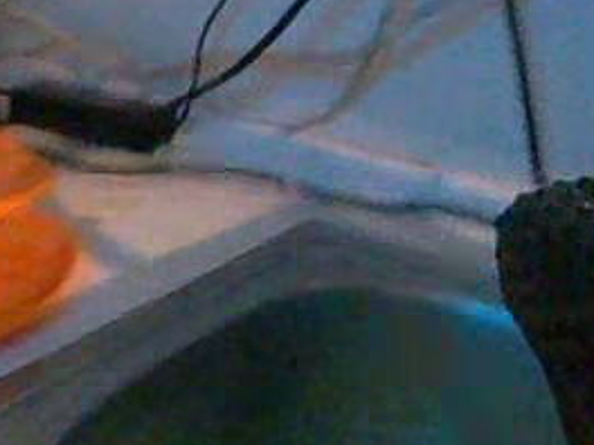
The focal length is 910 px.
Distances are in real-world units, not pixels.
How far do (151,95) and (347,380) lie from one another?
293 millimetres

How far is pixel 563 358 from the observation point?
0.096m

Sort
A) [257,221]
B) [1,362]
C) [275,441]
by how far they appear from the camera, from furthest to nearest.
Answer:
[257,221] → [275,441] → [1,362]

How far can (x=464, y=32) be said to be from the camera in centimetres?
59.7

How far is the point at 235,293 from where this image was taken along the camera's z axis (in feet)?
1.672

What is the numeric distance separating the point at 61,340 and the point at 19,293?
3.0 centimetres

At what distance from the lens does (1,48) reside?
0.794 meters

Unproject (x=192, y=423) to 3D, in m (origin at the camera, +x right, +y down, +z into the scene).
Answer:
(-0.053, 0.100, 0.462)

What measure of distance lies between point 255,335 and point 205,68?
262mm

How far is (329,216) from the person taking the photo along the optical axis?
2.077 feet

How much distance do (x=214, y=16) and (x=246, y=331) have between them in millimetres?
267

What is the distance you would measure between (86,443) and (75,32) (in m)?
0.463

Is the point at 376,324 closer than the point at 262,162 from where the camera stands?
Yes

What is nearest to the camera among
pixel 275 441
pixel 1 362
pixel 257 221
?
pixel 1 362

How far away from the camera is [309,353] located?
1.758 feet

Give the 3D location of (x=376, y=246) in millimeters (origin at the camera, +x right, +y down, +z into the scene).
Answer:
(49, 14, 600)

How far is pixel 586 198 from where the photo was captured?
0.095 meters

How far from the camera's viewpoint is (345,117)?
0.661m

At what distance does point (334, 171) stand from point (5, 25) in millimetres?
346

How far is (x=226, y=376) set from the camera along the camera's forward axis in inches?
19.10

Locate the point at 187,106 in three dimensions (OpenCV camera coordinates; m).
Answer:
(-0.083, -0.088, 0.684)

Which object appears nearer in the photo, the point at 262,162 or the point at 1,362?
the point at 1,362

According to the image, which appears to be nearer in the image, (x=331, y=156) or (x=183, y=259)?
(x=183, y=259)
